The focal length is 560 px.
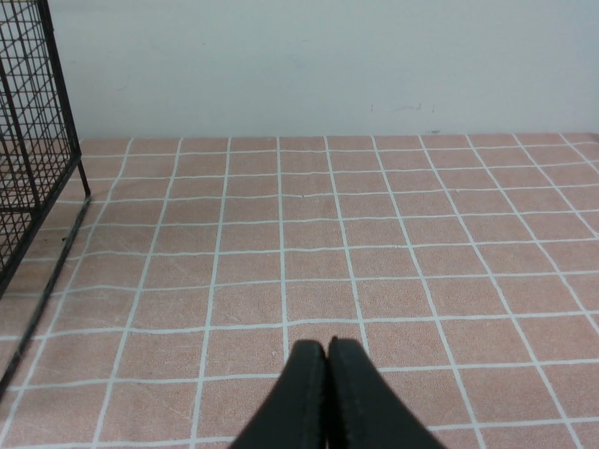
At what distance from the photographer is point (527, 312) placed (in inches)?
14.75

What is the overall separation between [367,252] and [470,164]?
0.19 meters

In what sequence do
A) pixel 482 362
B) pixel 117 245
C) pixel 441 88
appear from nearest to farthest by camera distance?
pixel 482 362
pixel 117 245
pixel 441 88

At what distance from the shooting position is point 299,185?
524 millimetres

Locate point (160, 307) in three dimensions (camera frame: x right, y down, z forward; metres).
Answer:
(-0.094, 0.057, 0.385)

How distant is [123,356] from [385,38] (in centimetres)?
39.6

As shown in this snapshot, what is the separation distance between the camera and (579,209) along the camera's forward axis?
0.48 metres

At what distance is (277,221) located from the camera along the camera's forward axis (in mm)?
474

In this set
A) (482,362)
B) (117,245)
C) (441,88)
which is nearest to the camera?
(482,362)

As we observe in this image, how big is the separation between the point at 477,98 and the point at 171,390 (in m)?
0.45

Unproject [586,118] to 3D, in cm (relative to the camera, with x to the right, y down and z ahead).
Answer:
(31.4, -11.6, 62.0)

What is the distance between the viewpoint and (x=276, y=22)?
558 millimetres

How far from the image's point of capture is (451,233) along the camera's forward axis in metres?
0.45

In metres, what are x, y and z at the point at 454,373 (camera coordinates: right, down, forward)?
(0.091, 0.087, 0.330)

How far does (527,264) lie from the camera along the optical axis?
418 millimetres

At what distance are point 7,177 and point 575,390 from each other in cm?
50.4

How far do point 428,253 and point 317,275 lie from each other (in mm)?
90

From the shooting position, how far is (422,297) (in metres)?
0.39

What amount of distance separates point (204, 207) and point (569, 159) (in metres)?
0.36

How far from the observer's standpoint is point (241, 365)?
0.34m

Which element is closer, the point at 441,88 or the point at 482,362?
the point at 482,362

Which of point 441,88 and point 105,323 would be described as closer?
point 105,323
